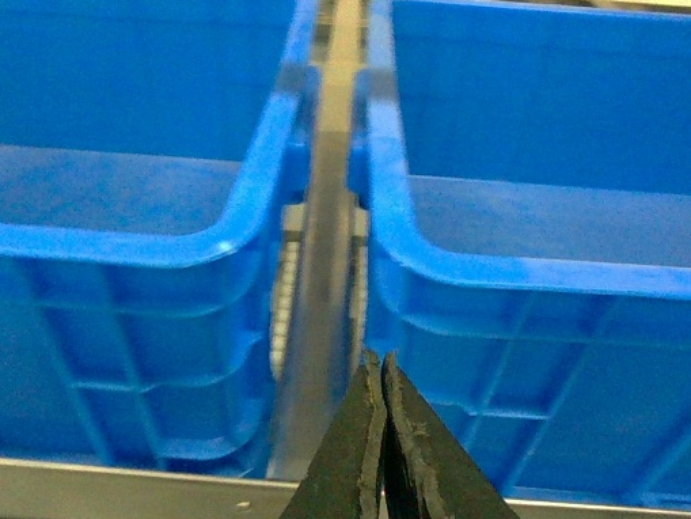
How far is the spot at pixel x=534, y=88 from me, looking through this camera? Answer in a sentence.

The depth is 461 millimetres.

How far is the spot at pixel x=169, y=317 from me, looking through this camera? Answer in a sentence.

The depth is 196 millimetres.

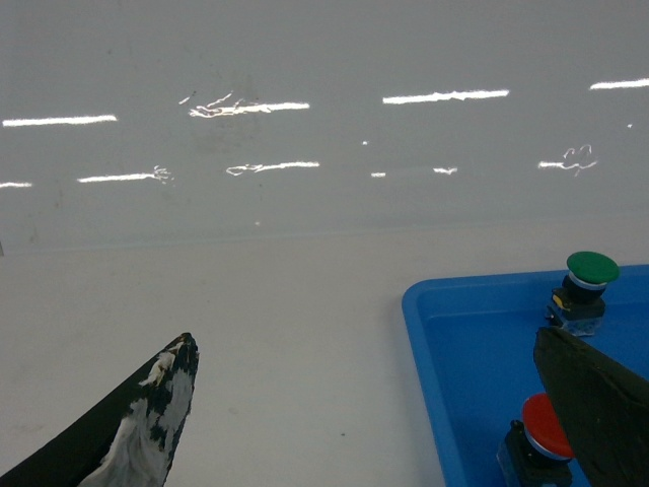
How far is the spot at pixel x=210, y=460 from me, looking through this camera? Answer in a sentence.

The depth is 304 millimetres.

How far is the spot at pixel x=465, y=432 from me, looking through this camera? Answer in a sentence.

The depth is 307 millimetres.

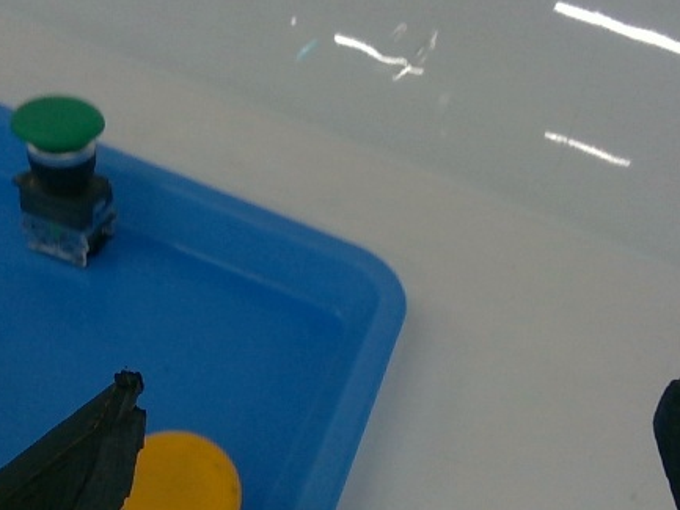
How far is the spot at pixel x=0, y=404 from me, looking through this camera? Answer in a sentence.

The depth is 253 millimetres.

How far is the spot at pixel x=283, y=153 from me, looking through this camera? Answer in a sentence.

The depth is 431 millimetres.

